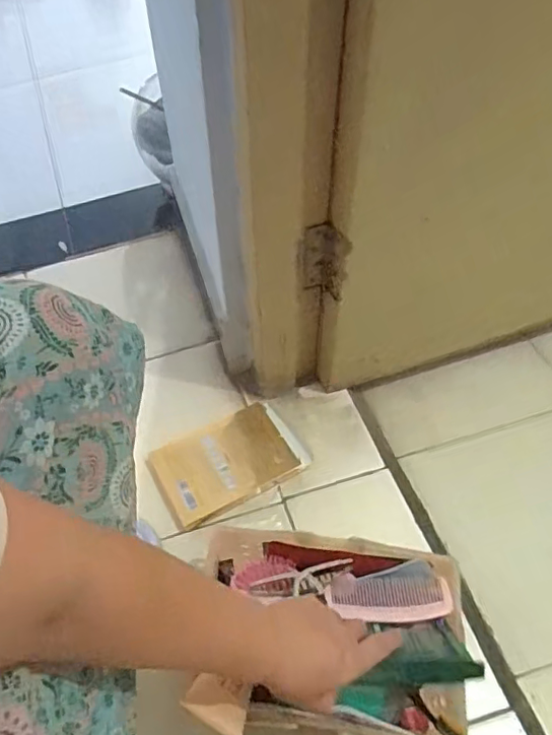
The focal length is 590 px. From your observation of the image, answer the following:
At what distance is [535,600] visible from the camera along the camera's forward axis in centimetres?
76.9

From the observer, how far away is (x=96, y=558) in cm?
30.2

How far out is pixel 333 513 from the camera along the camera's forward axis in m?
0.806

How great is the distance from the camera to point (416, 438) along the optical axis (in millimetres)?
900

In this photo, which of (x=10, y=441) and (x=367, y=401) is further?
(x=367, y=401)

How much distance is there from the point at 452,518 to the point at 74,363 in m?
0.628

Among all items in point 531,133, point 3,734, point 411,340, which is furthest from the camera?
point 411,340

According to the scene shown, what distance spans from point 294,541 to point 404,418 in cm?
35.2

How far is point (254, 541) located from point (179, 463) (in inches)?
8.30

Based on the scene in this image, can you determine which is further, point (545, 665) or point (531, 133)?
point (545, 665)

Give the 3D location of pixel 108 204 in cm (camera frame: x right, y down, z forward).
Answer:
(-35.0, -33.4, 118.7)

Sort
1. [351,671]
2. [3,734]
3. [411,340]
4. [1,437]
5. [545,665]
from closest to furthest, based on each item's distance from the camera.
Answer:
1. [3,734]
2. [1,437]
3. [351,671]
4. [545,665]
5. [411,340]

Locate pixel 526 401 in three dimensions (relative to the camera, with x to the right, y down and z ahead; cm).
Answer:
(37.4, 5.4, 93.5)

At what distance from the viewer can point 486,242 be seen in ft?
2.434

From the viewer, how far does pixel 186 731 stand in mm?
639

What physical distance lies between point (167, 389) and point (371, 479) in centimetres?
34.3

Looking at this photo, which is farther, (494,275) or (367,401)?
(367,401)

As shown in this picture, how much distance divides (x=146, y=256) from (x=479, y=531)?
27.57 inches

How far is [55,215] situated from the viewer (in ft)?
3.856

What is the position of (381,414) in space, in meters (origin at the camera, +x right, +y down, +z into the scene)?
(0.156, 0.074, 0.917)

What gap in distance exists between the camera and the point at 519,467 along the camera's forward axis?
0.878 metres

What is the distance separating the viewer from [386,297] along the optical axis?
2.571 feet

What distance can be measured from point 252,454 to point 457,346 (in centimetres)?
35.5
